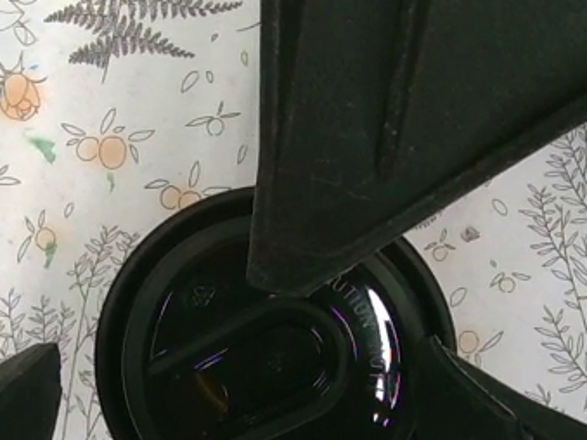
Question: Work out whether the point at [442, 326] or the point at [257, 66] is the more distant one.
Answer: the point at [257, 66]

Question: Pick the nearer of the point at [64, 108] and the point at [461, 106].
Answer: the point at [461, 106]

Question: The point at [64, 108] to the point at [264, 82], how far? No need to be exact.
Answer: ~0.17 metres

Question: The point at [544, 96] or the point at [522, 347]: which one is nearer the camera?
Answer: the point at [544, 96]

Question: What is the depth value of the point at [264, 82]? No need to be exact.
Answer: ~0.12 metres

